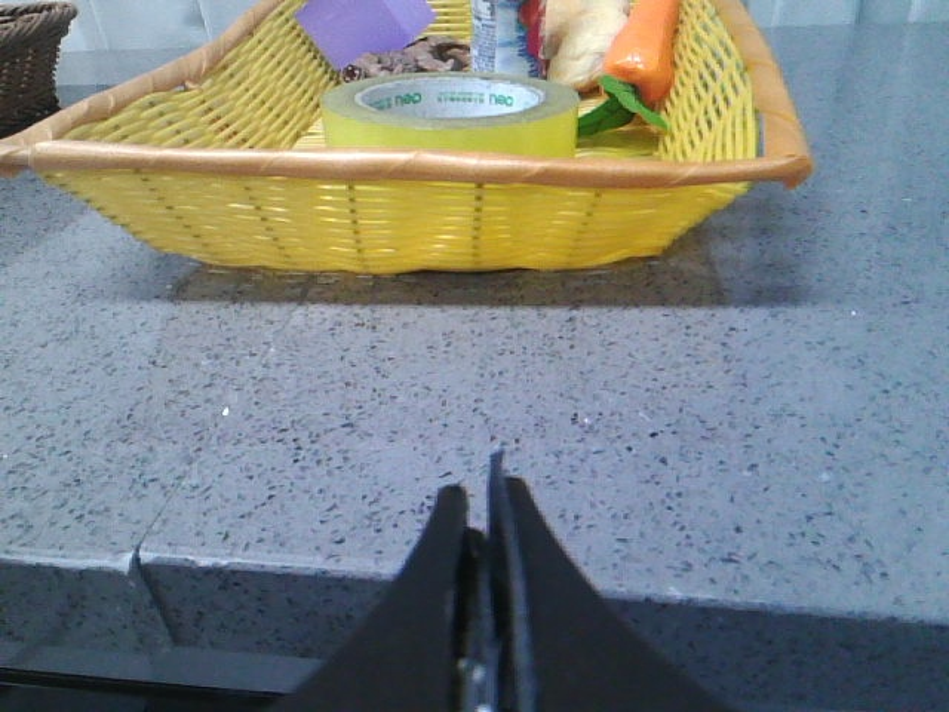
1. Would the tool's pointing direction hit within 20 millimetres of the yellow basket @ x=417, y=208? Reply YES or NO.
NO
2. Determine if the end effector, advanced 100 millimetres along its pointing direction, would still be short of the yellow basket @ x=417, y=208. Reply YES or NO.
YES
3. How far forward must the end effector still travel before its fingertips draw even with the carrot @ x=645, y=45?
350 millimetres
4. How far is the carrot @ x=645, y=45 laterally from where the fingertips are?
Right 94 millimetres
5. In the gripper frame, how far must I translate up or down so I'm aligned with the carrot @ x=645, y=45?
Up 80 millimetres
